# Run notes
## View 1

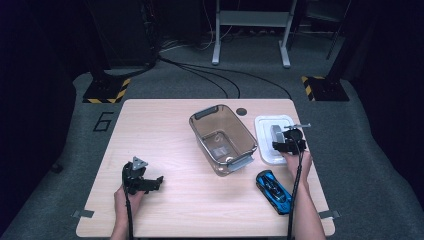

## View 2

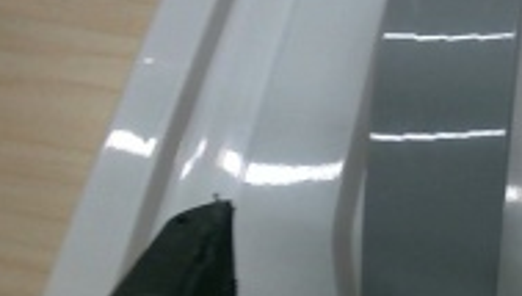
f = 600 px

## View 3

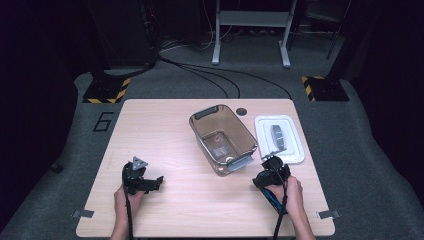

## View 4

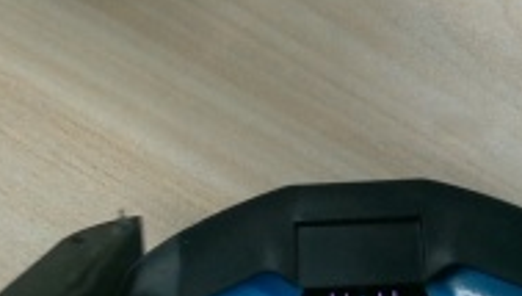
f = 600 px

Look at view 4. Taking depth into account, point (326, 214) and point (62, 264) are 3 centimeters apart.
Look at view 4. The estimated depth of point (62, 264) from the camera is 8 centimeters.
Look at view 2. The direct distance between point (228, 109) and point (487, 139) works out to 8 centimeters.
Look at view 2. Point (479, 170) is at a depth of 10 centimeters.
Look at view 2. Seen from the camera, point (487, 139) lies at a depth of 10 centimeters.
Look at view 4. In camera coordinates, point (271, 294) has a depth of 7 centimeters.
